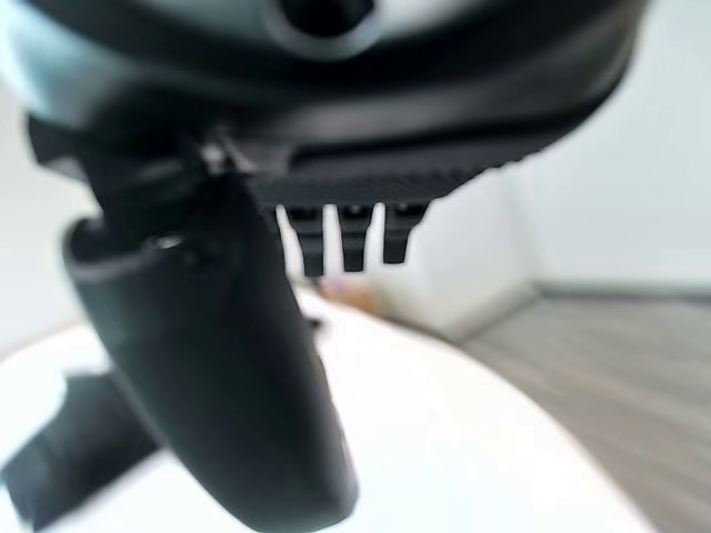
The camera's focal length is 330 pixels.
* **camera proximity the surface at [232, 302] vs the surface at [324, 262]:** The surface at [232, 302].
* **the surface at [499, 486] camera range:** 26.1 cm.
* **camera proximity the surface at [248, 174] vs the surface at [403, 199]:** The surface at [248, 174].
